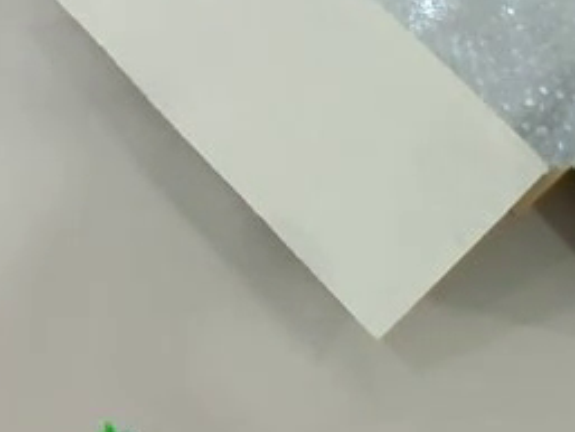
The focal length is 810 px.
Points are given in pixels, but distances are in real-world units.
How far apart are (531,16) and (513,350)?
207 millimetres

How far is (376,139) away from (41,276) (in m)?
0.225

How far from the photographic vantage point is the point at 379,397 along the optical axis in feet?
1.497

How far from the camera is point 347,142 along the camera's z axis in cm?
41.5

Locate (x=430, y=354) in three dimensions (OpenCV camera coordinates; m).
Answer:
(0.082, 0.080, 0.459)

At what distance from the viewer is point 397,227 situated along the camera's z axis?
16.18 inches

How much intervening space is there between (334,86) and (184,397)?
19.9 cm

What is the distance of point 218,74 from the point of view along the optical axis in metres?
0.442

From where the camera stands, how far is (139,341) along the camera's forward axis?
473 mm

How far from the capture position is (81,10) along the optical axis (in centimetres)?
47.7

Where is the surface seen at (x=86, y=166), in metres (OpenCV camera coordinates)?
(-0.126, -0.031, 0.498)

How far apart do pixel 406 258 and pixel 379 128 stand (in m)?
0.068

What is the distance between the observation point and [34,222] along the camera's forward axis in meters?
0.493

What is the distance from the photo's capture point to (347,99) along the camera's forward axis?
0.411 m

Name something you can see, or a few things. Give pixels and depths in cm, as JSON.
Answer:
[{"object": "box", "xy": [298, 121], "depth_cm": 42.6}]
